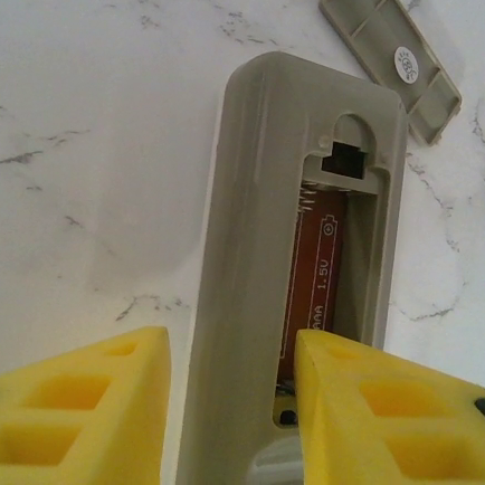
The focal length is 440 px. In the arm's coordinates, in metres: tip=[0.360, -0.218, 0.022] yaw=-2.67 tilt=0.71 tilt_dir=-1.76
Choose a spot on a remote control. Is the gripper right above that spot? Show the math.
Remote control: at (259, 206)
Spot straight below the gripper: (234, 351)
Offset right in the picture ≈ 0.001 m
Offset up in the picture ≈ 0.031 m
Picture right, in the arm's axes = (cos(yaw), sin(yaw)) = (cos(-2.67), sin(-2.67)) = (-0.891, -0.454)
Picture up, in the arm's axes = (-sin(yaw), cos(yaw)) = (0.454, -0.891)
Move = offset right * picture right + offset up * picture up = 0.001 * (-0.891, -0.454) + 0.031 * (0.454, -0.891) = (0.013, -0.028) m
New position = tip + move = (0.360, -0.218) + (0.013, -0.028) = (0.373, -0.246) m
Distance to move = sqrt(0.013^2 + (-0.028)^2) = 0.031 m
Lined up (within 0.02 m)? 0.031 >= 0.02, so no
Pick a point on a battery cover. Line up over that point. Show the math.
Battery cover: at (393, 44)
Spot straight below the gripper: (234, 351)
Offset right in the picture ≈ 0.056 m
Offset up in the picture ≈ 0.081 m
Picture right, in the arm's axes = (cos(yaw), sin(yaw)) = (cos(-2.67), sin(-2.67)) = (-0.891, -0.454)
Picture up, in the arm's axes = (-sin(yaw), cos(yaw)) = (0.454, -0.891)
Move = offset right * picture right + offset up * picture up = 0.056 * (-0.891, -0.454) + 0.081 * (0.454, -0.891) = (-0.013, -0.098) m
New position = tip + move = (0.360, -0.218) + (-0.013, -0.098) = (0.347, -0.316) m
Distance to move = sqrt((-0.013)^2 + (-0.098)^2) = 0.099 m
Lined up already (within 0.02 m)? 0.099 >= 0.02, so no
